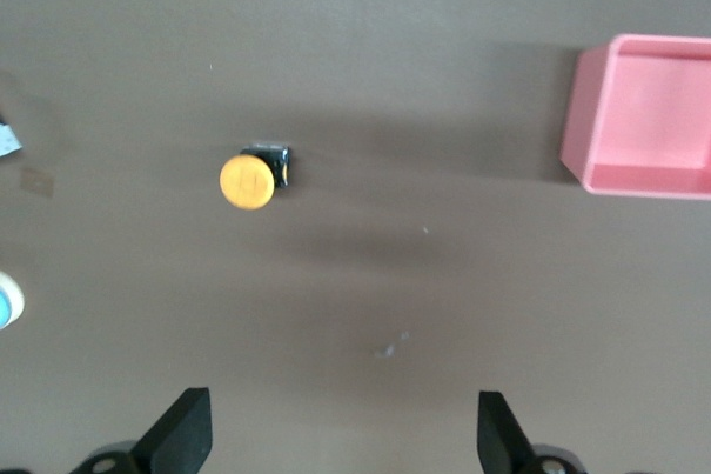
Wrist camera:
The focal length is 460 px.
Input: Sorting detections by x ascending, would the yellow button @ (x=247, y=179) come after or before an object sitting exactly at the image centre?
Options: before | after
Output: before
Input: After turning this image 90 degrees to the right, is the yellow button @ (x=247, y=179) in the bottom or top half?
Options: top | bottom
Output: top
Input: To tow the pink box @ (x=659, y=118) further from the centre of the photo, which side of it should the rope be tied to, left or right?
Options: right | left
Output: right
